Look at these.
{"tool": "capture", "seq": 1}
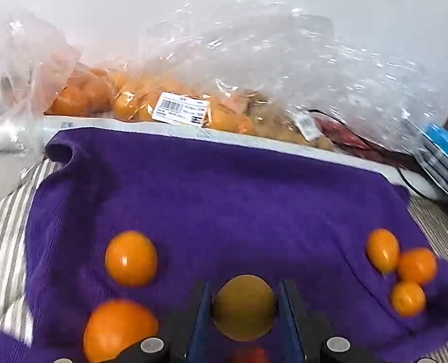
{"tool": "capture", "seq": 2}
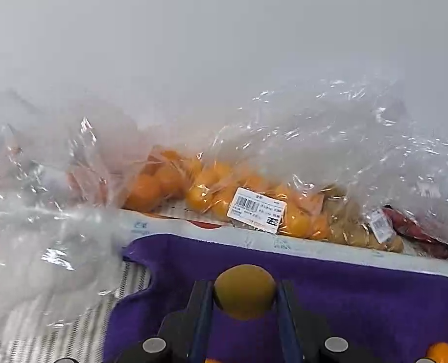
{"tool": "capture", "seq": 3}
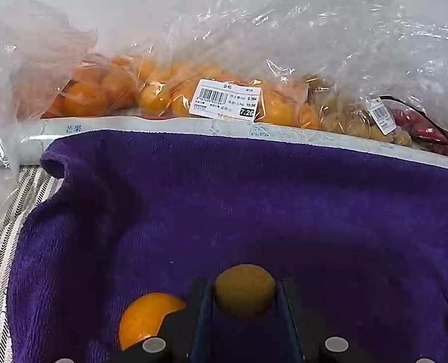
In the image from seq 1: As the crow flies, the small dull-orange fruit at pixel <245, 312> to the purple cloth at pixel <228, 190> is 17.5 centimetres.
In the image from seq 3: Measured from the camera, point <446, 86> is 29.5 centimetres away.
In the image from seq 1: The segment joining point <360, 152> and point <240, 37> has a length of 23.7 centimetres.
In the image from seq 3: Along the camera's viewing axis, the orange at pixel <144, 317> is 10.2 centimetres out.
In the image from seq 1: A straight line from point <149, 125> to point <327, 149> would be 21.9 centimetres long.
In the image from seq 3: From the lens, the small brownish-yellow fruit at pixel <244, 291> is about 10.9 centimetres away.
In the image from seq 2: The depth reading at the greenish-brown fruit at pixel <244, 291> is 10.9 centimetres.
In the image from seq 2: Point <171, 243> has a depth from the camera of 24.3 centimetres.
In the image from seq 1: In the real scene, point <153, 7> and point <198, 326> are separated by 37.0 centimetres, point to point.
